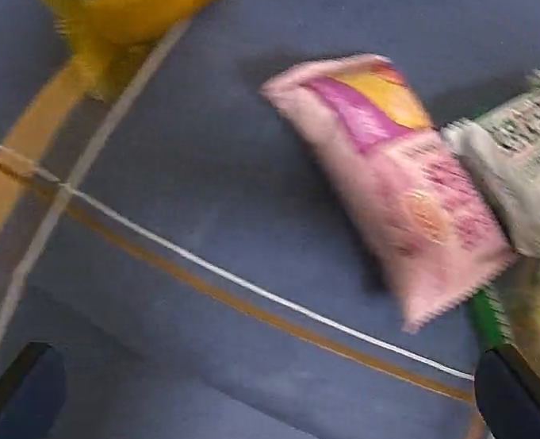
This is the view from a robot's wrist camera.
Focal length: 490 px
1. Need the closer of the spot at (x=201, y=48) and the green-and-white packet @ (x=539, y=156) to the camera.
green-and-white packet @ (x=539, y=156)
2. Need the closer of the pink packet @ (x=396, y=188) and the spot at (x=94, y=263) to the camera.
pink packet @ (x=396, y=188)
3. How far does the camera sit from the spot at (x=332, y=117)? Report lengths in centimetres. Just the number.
16.5
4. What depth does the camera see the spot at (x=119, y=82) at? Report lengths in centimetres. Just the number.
21.1
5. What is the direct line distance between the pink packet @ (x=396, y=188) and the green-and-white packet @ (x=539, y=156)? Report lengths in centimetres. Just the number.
6.7
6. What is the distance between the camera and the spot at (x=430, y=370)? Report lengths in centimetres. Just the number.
17.1
